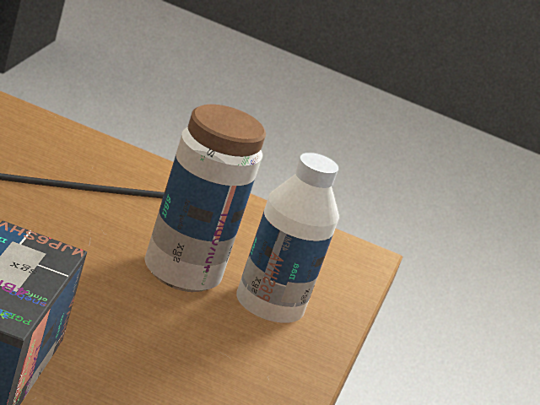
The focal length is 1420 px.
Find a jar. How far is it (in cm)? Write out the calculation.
Position in the image: (205, 197)
Endpoints: (175, 288), (234, 108)
Span in pixels = sqrt((234 - 175)^2 + (288 - 108)^2) = 189 px
Actual span ≈ 14.5 cm
Distance = focal length * actual span / span in pixels = 1420 * 14.5 / 189 = 108.9 cm
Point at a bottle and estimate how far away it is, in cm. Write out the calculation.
Position in the image: (291, 242)
Endpoints: (264, 318), (322, 155)
Span in pixels = sqrt((322 - 264)^2 + (318 - 155)^2) = 173 px
Actual span ≈ 13.4 cm
Distance = focal length * actual span / span in pixels = 1420 * 13.4 / 173 = 110.0 cm
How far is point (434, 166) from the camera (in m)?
3.176
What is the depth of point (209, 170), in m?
1.038
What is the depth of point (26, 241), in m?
0.938
